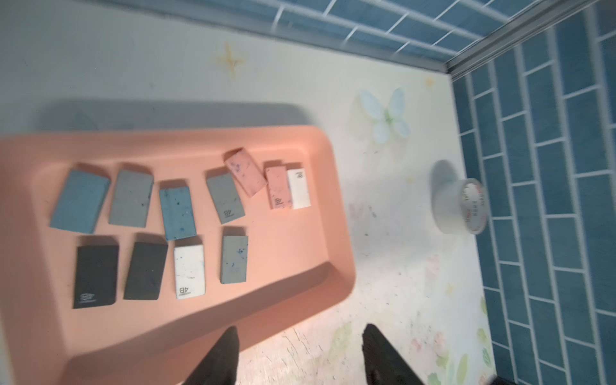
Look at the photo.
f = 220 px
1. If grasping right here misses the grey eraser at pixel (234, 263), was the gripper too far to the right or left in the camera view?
right
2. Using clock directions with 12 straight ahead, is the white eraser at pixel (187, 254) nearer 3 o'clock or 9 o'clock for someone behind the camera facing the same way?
9 o'clock
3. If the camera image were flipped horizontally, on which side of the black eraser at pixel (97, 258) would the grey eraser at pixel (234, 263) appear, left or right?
left
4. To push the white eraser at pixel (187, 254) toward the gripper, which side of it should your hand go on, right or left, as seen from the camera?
left
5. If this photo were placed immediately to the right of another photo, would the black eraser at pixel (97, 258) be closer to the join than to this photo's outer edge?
yes
